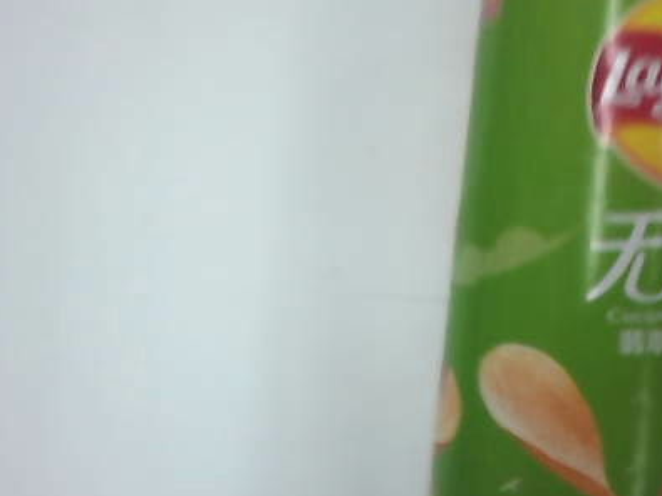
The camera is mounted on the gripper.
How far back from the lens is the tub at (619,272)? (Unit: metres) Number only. 0.138
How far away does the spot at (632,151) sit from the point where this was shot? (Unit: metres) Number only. 0.140
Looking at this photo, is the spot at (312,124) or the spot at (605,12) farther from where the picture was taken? spot at (312,124)
